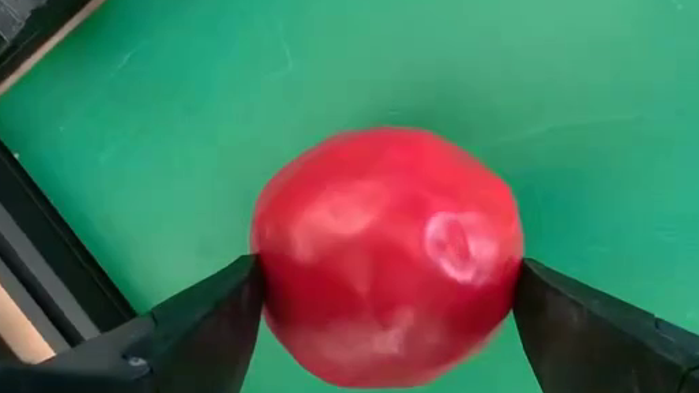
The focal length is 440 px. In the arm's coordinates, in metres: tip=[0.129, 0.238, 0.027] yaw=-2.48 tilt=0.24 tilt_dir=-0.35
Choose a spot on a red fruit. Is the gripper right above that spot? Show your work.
Red fruit: pixel (385, 231)
Where the gripper would land: (393, 276)
Offset right in the picture ≈ -0.001 m
Offset up in the picture ≈ 0.016 m
Picture right, in the arm's axes = (cos(yaw), sin(yaw)) = (cos(-2.48), sin(-2.48)) = (-0.789, -0.614)
Picture up, in the arm's axes = (-sin(yaw), cos(yaw)) = (0.614, -0.789)
Move = offset right × picture right + offset up × picture up = -0.001 × (-0.789, -0.614) + 0.016 × (0.614, -0.789) = (0.011, -0.012) m
Goal = tip + move = (0.129, 0.238) + (0.011, -0.012) = (0.140, 0.226) m
Length of the move = √(0.011² + (-0.012)²) = 0.016 m
Lined up (within 0.02 m)? 0.016 < 0.02, so yes
